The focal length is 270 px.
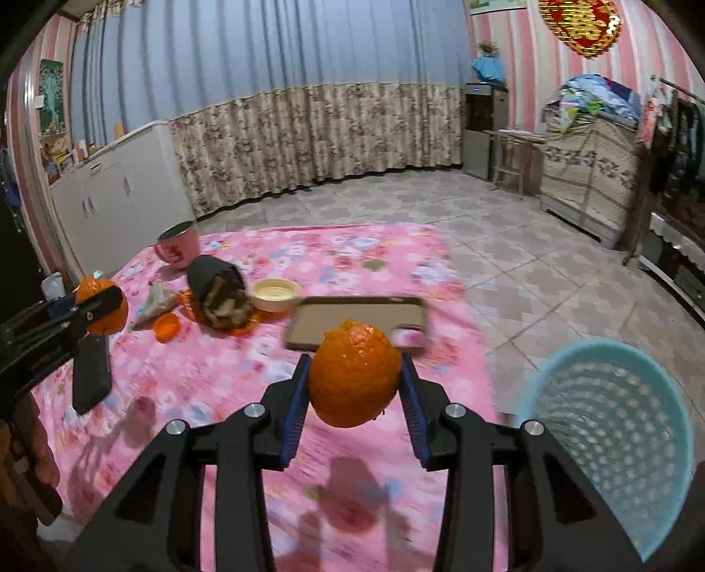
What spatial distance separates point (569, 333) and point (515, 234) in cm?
81.7

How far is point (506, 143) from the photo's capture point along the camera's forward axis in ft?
6.632

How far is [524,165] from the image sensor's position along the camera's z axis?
6.511 ft

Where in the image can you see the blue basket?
(616, 431)

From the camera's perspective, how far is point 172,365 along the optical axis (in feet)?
0.834

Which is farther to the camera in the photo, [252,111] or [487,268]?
[252,111]

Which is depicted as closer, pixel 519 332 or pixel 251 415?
pixel 251 415

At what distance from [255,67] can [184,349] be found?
2.314 meters

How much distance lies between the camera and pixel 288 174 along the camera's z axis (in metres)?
2.214

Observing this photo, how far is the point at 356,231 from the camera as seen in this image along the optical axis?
462mm

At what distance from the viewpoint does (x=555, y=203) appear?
5.170ft

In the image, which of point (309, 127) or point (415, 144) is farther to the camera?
point (415, 144)

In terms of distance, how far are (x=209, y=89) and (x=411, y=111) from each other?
1.869 meters

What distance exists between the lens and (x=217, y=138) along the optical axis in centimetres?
177.4

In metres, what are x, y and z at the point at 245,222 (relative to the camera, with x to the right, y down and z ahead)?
(-0.799, -0.488, 1.859)

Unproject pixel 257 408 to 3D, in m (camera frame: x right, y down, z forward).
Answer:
(-0.030, 0.037, 0.075)

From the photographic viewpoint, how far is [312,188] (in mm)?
2353

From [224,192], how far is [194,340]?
2.192 meters
